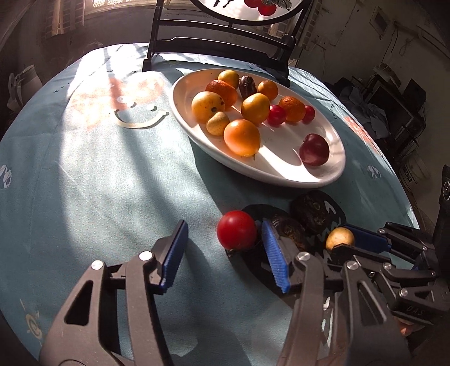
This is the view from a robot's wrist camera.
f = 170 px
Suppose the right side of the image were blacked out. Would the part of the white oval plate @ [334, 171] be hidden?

Yes

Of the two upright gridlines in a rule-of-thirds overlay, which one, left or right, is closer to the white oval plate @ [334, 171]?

Right

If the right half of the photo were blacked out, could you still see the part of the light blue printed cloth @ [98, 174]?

Yes

